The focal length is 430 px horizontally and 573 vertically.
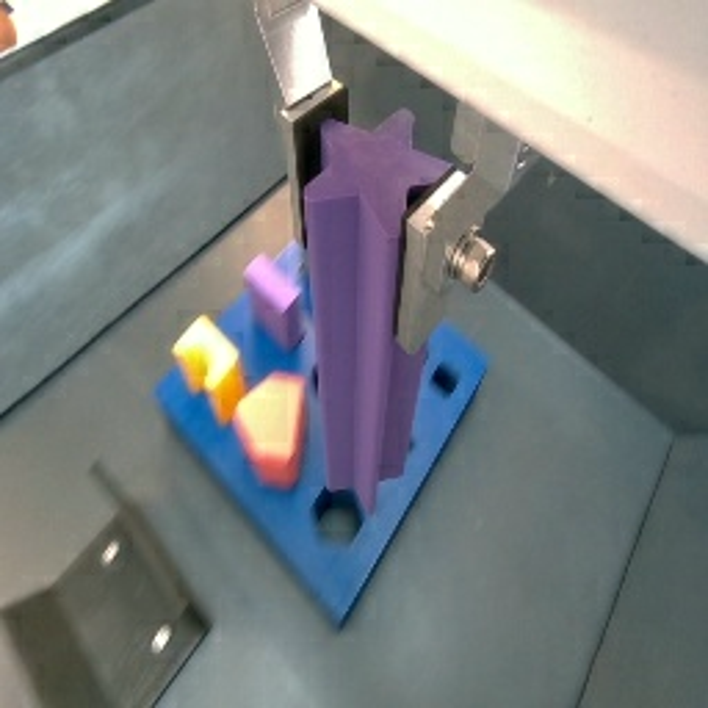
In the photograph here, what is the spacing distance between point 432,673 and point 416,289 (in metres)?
0.32

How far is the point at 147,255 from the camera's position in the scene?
502 millimetres

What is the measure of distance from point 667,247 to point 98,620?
544 millimetres

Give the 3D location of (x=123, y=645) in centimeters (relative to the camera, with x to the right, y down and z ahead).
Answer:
(-18.1, 17.8, 34.7)

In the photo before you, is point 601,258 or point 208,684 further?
point 601,258

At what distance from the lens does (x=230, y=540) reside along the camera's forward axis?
0.39m

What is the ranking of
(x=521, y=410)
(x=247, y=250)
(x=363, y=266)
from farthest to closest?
(x=247, y=250), (x=521, y=410), (x=363, y=266)

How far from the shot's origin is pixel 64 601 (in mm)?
359

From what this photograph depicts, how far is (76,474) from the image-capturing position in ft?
1.35

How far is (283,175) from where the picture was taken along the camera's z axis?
593 mm

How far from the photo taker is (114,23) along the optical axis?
0.48 meters

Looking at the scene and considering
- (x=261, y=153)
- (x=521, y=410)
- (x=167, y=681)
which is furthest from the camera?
(x=261, y=153)

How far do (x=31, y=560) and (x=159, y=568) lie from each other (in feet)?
0.49

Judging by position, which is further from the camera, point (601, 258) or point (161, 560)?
point (601, 258)

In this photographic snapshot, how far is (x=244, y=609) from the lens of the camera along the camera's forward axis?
0.37 meters

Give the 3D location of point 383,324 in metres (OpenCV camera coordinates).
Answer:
(0.011, -0.007, 0.131)

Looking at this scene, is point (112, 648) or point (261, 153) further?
point (261, 153)

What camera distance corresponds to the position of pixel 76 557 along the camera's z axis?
381 mm

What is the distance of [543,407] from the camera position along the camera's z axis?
1.494ft

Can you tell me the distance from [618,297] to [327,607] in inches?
13.96

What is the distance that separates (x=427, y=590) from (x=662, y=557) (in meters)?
0.20

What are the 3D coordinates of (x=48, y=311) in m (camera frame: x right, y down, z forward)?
(-0.313, -0.034, 0.450)

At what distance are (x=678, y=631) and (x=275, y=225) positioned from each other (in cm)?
50.4
